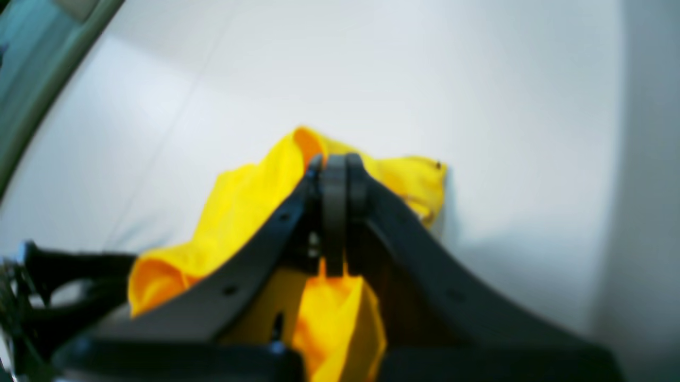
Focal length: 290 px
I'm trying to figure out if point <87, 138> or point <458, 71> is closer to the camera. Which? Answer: point <458, 71>
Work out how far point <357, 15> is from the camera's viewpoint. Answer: roughly 32.2 cm
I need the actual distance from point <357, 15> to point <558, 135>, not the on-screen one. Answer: roughly 23.5 cm
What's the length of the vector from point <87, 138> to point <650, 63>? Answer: roughly 62.4 cm
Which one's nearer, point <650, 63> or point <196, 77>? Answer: point <650, 63>
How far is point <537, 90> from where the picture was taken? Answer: roughly 23.5 cm
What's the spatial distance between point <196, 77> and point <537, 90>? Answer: roughly 37.9 cm
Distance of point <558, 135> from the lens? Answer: roughly 22.0 cm
